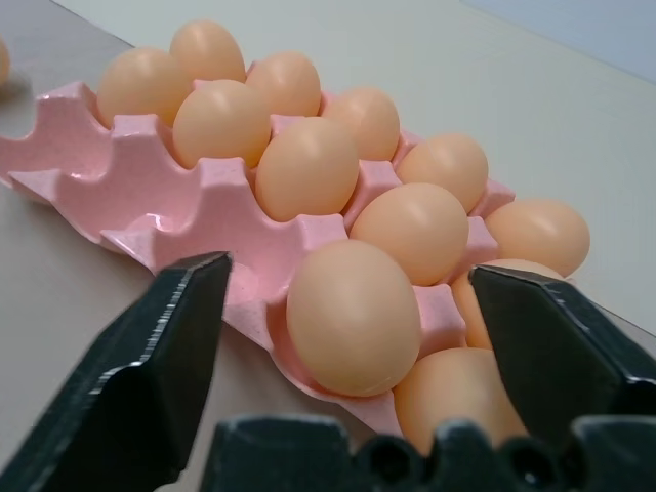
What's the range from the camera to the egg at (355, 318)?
10.4 cm
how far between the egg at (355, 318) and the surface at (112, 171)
12.1 cm
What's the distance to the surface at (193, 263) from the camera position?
8.3 cm
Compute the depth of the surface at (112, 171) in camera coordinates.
16.4 cm
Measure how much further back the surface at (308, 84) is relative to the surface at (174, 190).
4.1 cm
